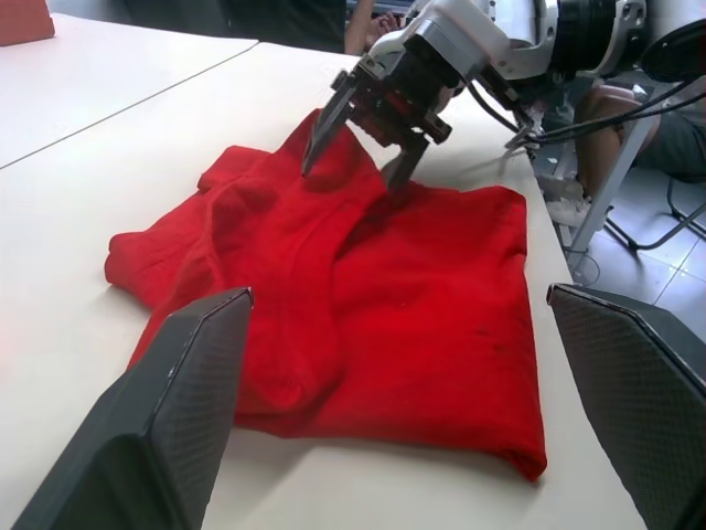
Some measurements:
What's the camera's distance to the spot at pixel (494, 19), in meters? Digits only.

0.257

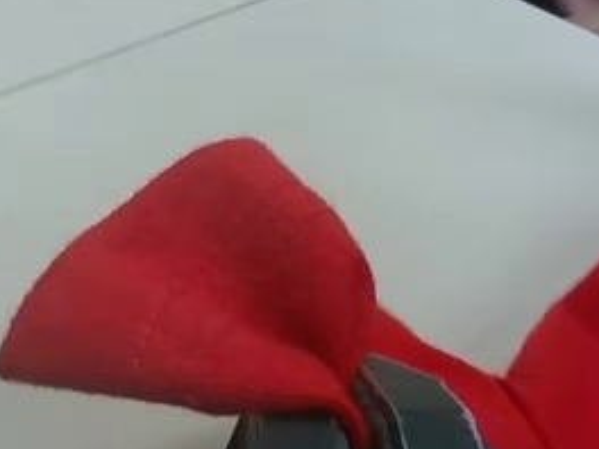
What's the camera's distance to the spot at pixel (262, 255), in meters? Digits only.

0.086

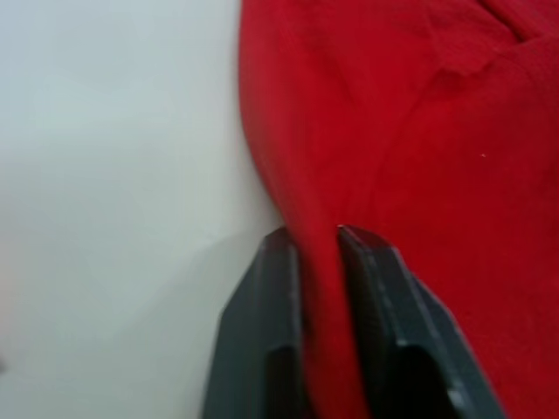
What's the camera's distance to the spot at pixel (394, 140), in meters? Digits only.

0.116

